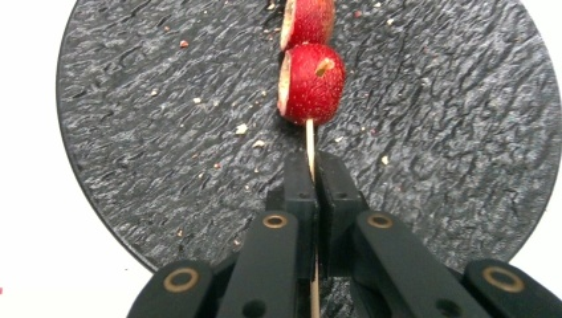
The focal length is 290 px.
Question: Would you say the spot at (176,167) sits under 30 cm away from the camera?
A) No
B) Yes
Answer: B) Yes

Question: What distance separates the spot at (224,285) from the camera?
A) 3.5 cm
B) 11.1 cm
C) 2.0 cm
D) 6.3 cm
Answer: D) 6.3 cm

Question: For the log: distance between the spot at (186,65) and the spot at (432,235)?
A) 12.2 cm
B) 22.8 cm
Answer: A) 12.2 cm

Question: Tell me how far into the scene the spot at (510,113) sits, measured from the camera.
A) 21.2 cm
B) 12.5 cm
C) 60.5 cm
D) 35.8 cm
Answer: B) 12.5 cm

Question: How much is the distance from the spot at (118,168) to the spot at (224,285)?
A) 2.0 cm
B) 6.4 cm
C) 1.1 cm
D) 3.6 cm
Answer: B) 6.4 cm

Question: What is the direct line distance between the spot at (510,113) and the spot at (167,24)?
A) 101.3 cm
B) 54.4 cm
C) 29.2 cm
D) 15.6 cm
Answer: D) 15.6 cm

Question: Quick one: depth of the spot at (118,168)?
A) 20.2 cm
B) 10.2 cm
C) 5.1 cm
D) 40.3 cm
Answer: B) 10.2 cm

